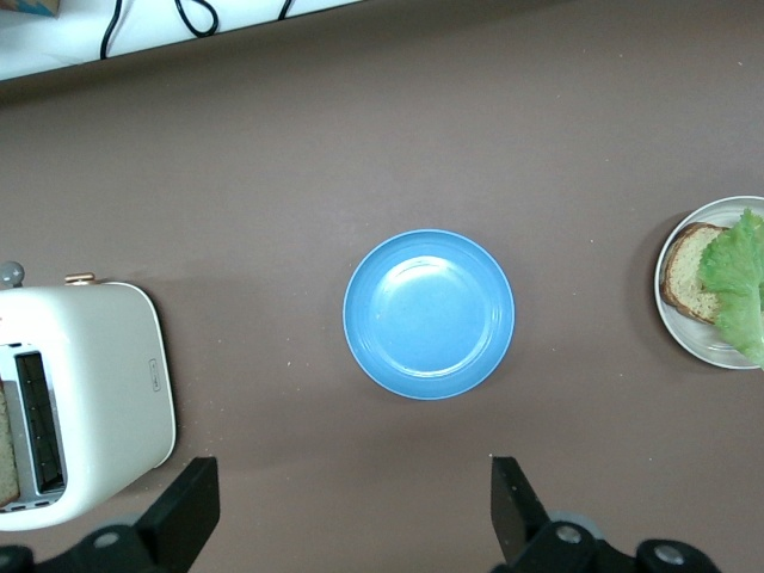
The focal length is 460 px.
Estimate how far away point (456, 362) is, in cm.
55.2
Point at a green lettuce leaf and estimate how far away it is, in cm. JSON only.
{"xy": [740, 277], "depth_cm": 50.0}
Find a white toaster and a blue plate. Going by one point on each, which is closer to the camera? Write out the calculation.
White toaster: pixel (102, 394), depth ≈ 43.8 cm
Blue plate: pixel (429, 313), depth ≈ 55.4 cm
Compare the depths: 43.8 < 55.4
Answer: white toaster
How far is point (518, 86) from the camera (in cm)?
55.4
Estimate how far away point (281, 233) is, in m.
0.57
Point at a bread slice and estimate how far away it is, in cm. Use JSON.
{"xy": [684, 272], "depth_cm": 52.7}
